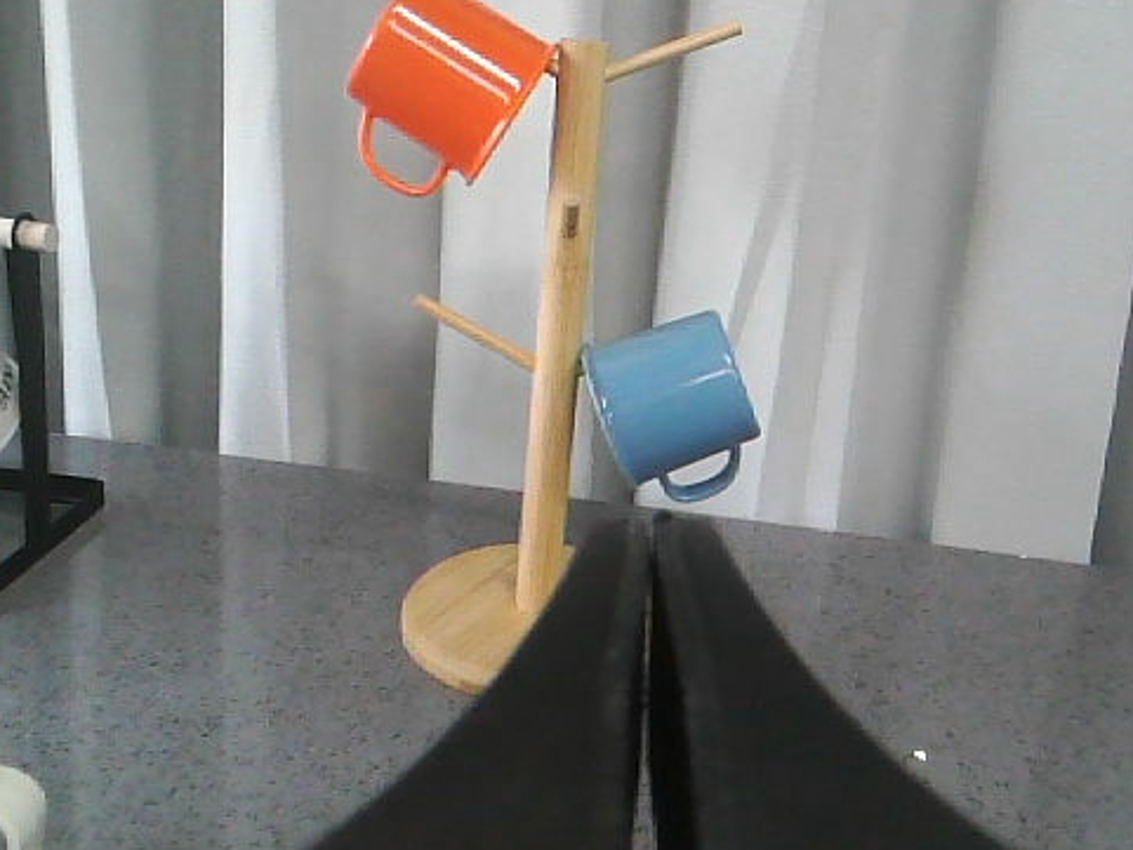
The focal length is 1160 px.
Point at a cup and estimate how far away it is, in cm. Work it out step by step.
Pixel: (670, 399)
Opposite edges: (605, 436), (743, 387)
Apparent size = √((743 − 605)² + (436 − 387)²) = 146 px
True size ≈ 6.7 cm
Depth = focal length × true size / apparent size = 1160 × 6.7 / 146 = 53.2 cm
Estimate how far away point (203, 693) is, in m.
0.508
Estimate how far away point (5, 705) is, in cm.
48.8
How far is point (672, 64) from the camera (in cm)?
67.2
